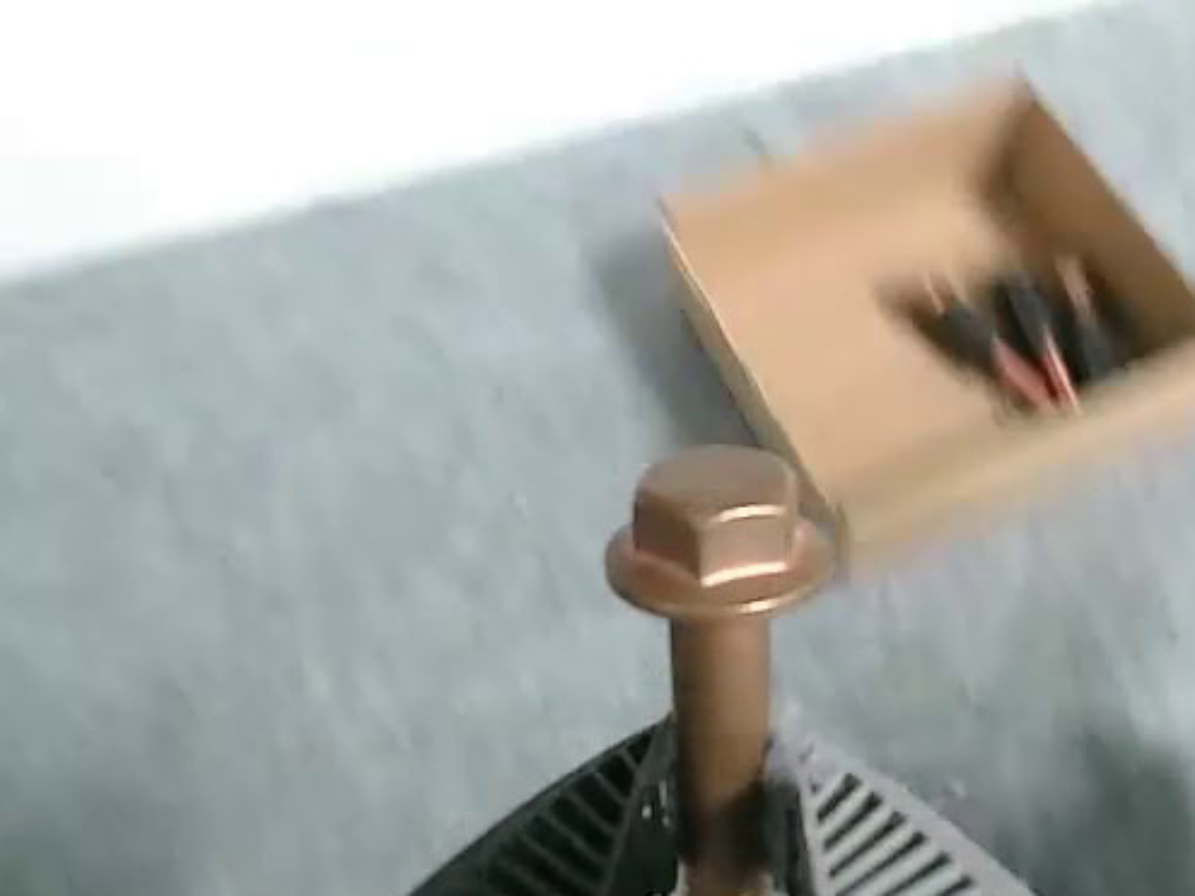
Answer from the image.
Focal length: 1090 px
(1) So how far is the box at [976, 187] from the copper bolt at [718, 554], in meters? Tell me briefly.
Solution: Estimated: 0.407 m.
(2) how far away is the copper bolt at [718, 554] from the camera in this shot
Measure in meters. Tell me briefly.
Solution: Roughly 0.100 m from the viewpoint.
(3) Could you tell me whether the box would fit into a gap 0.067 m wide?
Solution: No.
